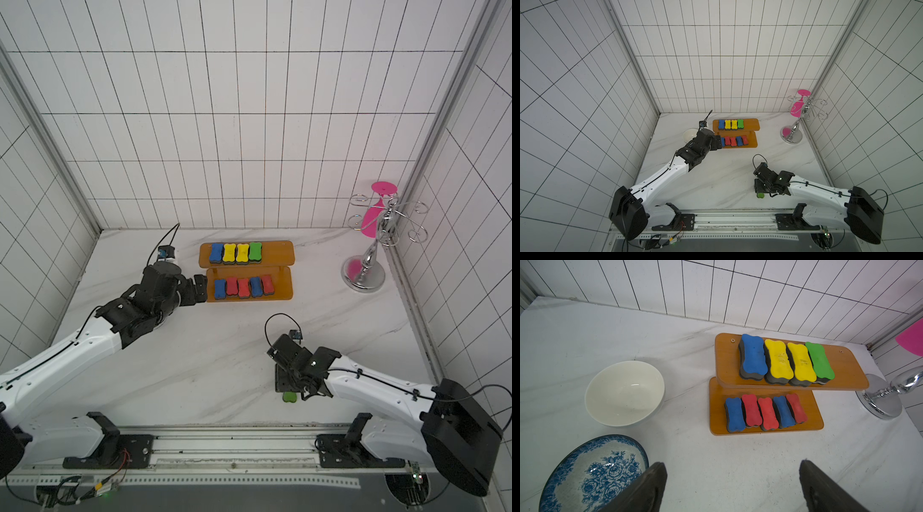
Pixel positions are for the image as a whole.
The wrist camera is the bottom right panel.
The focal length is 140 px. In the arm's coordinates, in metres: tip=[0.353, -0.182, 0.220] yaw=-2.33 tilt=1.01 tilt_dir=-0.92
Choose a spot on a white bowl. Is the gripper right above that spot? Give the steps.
White bowl: at (625, 392)
Spot straight below the gripper: (701, 471)
Offset right in the image ≈ -0.171 m
Offset up in the image ≈ 0.132 m
Image right, in the arm's axes = (cos(yaw), sin(yaw)) = (cos(-2.33), sin(-2.33)) = (-0.688, -0.725)
Image up, in the arm's axes = (-sin(yaw), cos(yaw)) = (0.725, -0.688)
Move = offset right × image right + offset up × image up = -0.171 × (-0.688, -0.725) + 0.132 × (0.725, -0.688) = (0.213, 0.033) m
New position = tip + move = (0.353, -0.182) + (0.213, 0.033) = (0.566, -0.149) m
Distance to move = √(0.213² + 0.033²) = 0.216 m
Lined up (within 0.02 m)? 0.216 ≥ 0.02, so no
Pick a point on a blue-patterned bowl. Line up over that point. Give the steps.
Blue-patterned bowl: at (592, 475)
Spot straight below the gripper: (701, 471)
Offset right in the image ≈ -0.171 m
Offset up in the image ≈ -0.006 m
Image right, in the arm's axes = (cos(yaw), sin(yaw)) = (cos(-2.33), sin(-2.33)) = (-0.688, -0.725)
Image up, in the arm's axes = (-sin(yaw), cos(yaw)) = (0.725, -0.688)
Move = offset right × image right + offset up × image up = -0.171 × (-0.688, -0.725) + (-0.006) × (0.725, -0.688) = (0.113, 0.128) m
New position = tip + move = (0.353, -0.182) + (0.113, 0.128) = (0.466, -0.054) m
Distance to move = √(0.113² + 0.128²) = 0.171 m
Already lined up (within 0.02 m)? 0.171 ≥ 0.02, so no
